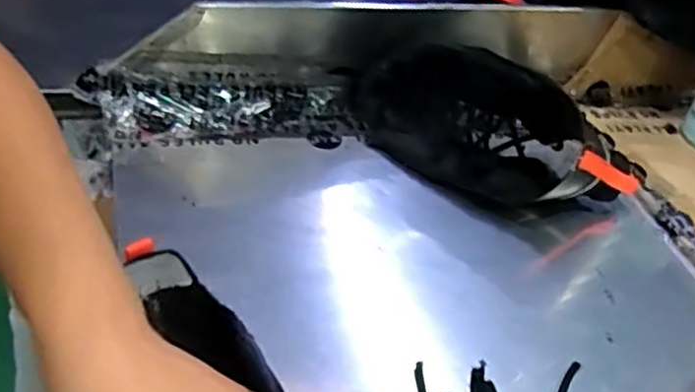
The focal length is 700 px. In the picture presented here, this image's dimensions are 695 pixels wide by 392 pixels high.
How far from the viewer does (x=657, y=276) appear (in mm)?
578

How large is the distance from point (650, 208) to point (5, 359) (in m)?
1.312

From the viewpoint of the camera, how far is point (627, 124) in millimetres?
748

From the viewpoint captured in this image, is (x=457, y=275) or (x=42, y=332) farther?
(x=457, y=275)

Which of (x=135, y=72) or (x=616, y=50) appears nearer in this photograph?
(x=135, y=72)

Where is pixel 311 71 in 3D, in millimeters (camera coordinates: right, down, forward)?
(-35, -121, 680)

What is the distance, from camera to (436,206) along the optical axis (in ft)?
2.003

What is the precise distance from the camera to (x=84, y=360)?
28.2 centimetres

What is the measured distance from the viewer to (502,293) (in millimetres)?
541

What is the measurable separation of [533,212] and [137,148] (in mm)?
356

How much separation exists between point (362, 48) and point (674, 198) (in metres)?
0.318

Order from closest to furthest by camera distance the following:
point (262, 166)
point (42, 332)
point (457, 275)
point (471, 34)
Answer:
point (42, 332)
point (457, 275)
point (262, 166)
point (471, 34)

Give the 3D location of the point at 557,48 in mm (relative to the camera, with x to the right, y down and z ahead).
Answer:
(219, -153, 736)

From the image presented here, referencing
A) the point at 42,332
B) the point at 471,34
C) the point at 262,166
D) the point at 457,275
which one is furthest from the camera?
the point at 471,34

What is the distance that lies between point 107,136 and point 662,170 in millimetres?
529

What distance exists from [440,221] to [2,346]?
1204 mm

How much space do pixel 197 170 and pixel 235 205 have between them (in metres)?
0.049

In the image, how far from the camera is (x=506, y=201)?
0.591 m

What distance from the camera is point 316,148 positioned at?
0.645 m

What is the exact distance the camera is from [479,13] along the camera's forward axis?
2.183 ft

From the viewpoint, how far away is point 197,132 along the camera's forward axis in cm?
63.7

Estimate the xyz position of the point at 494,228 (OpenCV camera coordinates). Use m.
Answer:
(0.126, 0.027, 0.603)
